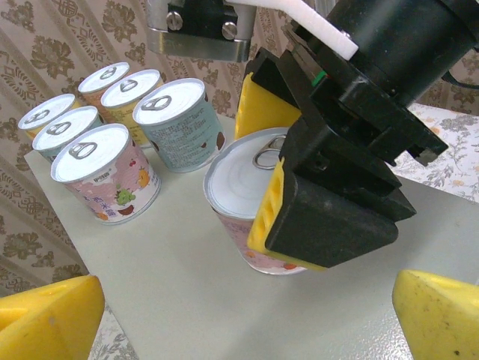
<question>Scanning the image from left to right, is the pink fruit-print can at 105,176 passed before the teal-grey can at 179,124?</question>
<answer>yes</answer>
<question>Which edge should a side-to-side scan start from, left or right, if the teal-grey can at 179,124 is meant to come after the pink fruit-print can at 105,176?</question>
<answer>left</answer>
